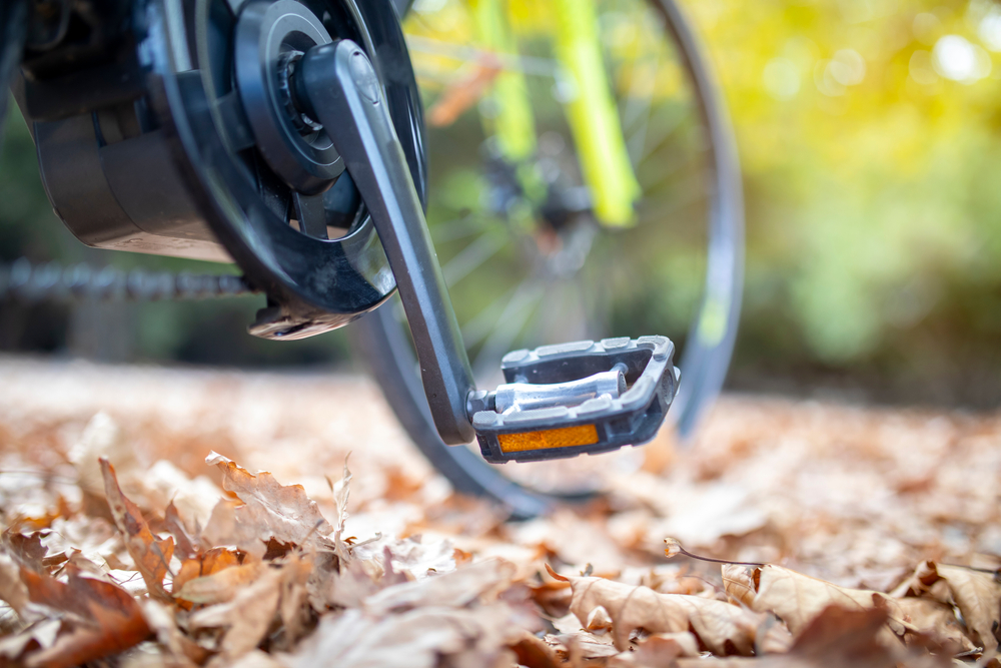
A ruler laid along the orange pedal reflector would read about 4 centimetres.
The longest visible dimension of the crank arm is 18 centimetres.
Measured from the camera, the orange pedal reflector is 32 centimetres away.
